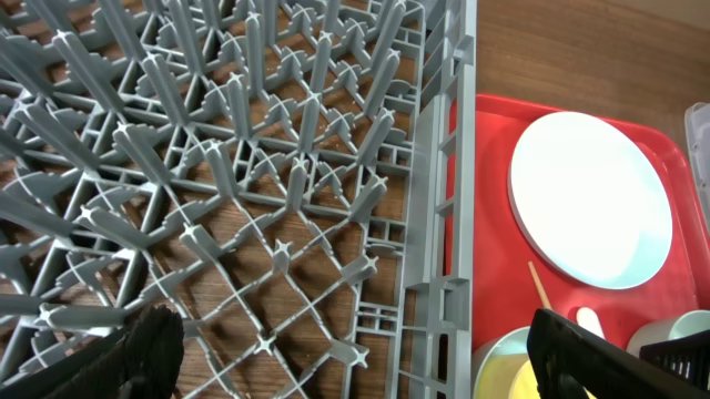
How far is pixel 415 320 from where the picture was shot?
0.922 feet

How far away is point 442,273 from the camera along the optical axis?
25.2 cm

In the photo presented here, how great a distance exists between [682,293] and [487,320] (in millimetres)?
226

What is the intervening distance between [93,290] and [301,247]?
0.474ft

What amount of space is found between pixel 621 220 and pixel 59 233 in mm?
493

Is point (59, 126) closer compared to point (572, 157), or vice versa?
point (59, 126)

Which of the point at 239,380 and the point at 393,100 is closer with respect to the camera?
the point at 239,380

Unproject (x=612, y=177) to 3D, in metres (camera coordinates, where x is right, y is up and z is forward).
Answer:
(0.275, 0.025, 0.382)

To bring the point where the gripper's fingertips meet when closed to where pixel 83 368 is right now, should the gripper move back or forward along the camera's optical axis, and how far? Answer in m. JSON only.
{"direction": "back", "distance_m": 0.032}

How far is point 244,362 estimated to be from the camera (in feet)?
0.853

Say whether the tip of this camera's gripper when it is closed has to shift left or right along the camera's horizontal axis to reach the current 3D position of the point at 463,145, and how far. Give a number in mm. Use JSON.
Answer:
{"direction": "right", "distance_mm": 74}

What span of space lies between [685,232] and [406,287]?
0.336 m

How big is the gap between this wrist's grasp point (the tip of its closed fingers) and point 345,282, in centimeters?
19.8

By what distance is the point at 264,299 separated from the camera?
0.907 feet

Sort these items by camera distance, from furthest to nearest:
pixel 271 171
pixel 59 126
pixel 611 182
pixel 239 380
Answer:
pixel 611 182 → pixel 271 171 → pixel 239 380 → pixel 59 126

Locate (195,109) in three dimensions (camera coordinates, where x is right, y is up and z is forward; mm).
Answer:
(-139, 80, 311)

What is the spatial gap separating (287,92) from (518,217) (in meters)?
0.248

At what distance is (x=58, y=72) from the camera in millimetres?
294

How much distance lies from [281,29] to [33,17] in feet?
0.673

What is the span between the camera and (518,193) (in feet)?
1.147

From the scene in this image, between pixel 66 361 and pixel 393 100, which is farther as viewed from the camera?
pixel 393 100

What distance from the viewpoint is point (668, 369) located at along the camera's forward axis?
0.903 feet

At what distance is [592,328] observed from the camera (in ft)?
1.059

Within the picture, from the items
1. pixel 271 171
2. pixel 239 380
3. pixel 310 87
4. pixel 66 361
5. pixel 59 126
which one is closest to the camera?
pixel 66 361

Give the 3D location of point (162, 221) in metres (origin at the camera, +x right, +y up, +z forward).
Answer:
(-0.150, -0.016, 0.278)

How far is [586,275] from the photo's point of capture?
1.108ft

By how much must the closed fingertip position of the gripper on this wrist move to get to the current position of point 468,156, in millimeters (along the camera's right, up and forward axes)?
(77, 63, 147)
